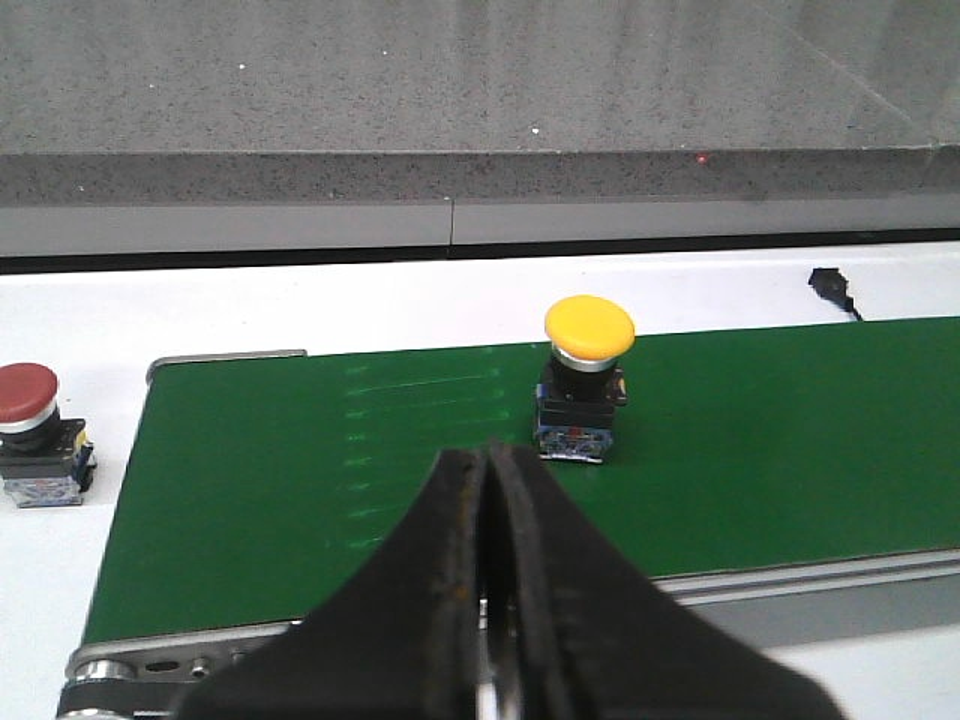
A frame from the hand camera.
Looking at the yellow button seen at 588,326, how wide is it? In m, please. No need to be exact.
Approximately 0.04 m.
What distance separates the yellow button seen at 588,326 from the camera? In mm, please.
Approximately 322 mm.
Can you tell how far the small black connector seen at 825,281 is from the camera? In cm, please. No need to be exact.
Approximately 58 cm.
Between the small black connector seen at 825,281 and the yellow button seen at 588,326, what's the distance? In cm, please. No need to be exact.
Approximately 34 cm.
